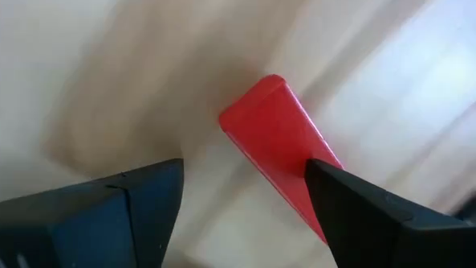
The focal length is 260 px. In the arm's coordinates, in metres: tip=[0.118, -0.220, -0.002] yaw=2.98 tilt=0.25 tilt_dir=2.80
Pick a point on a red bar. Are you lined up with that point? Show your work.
Red bar: at (279, 143)
Going straight down, the gripper lands at: (239, 161)
Error right in the picture ≈ 0.011 m
Error up in the picture ≈ 0.014 m
Picture right, in the arm's axes = (cos(yaw), sin(yaw)) = (cos(2.98), sin(2.98)) = (-0.987, 0.161)
Picture up, in the arm's axes = (-sin(yaw), cos(yaw)) = (-0.161, -0.987)
Move = error right * picture right + error up * picture up = 0.011 * (-0.987, 0.161) + 0.014 * (-0.161, -0.987) = (-0.013, -0.012) m
Target = tip + move = (0.118, -0.220) + (-0.013, -0.012) = (0.105, -0.232) m
Length of the move = sqrt((-0.013)^2 + (-0.012)^2) = 0.018 m
Lined up (within 0.02 m)? 0.018 < 0.02, so yes
